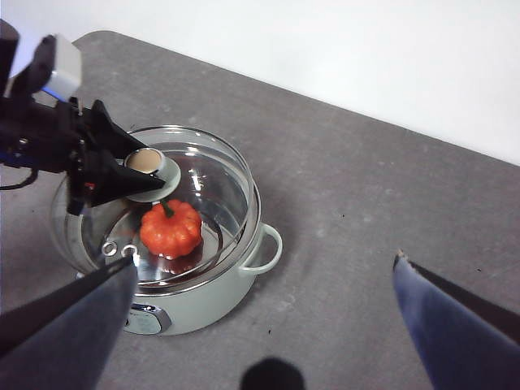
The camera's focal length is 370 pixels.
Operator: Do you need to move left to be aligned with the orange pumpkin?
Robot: Yep.
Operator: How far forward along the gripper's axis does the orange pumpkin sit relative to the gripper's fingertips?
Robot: 31 cm.
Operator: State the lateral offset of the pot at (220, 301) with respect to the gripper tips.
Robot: Left 6 cm.
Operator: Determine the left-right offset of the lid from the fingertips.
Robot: Left 8 cm.
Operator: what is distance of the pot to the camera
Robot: 45 cm.
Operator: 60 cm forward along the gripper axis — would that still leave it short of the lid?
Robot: Nope.
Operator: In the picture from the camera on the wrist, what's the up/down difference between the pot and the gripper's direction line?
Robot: Down 21 cm.
